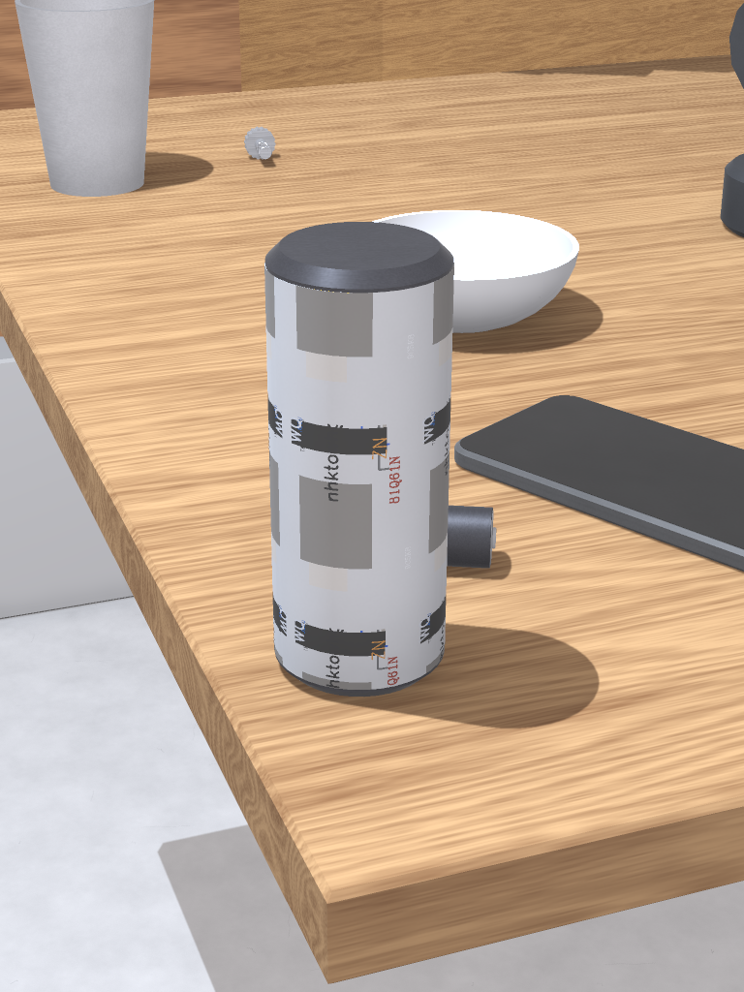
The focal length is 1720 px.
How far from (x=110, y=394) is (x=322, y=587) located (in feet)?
0.859

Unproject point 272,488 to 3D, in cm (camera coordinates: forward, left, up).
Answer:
(50.3, 2.9, 0.2)

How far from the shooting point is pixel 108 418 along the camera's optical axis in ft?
2.327

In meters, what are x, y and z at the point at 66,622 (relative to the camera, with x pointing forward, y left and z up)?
(2.316, 0.412, -0.170)

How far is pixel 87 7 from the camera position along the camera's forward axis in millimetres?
1021

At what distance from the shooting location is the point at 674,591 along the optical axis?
57.7cm

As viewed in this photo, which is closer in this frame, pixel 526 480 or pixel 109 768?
pixel 526 480

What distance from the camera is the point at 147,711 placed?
83.40 inches

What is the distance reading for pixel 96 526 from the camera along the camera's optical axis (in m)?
2.312

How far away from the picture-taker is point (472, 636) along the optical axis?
549 millimetres

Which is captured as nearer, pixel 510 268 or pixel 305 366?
pixel 305 366

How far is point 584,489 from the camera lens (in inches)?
24.77

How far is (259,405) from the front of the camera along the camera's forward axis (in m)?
0.722

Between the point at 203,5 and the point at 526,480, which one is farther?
the point at 203,5

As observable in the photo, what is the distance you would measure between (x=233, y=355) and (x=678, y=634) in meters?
0.296

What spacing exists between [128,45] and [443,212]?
0.238 metres

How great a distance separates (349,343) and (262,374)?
29.3 cm
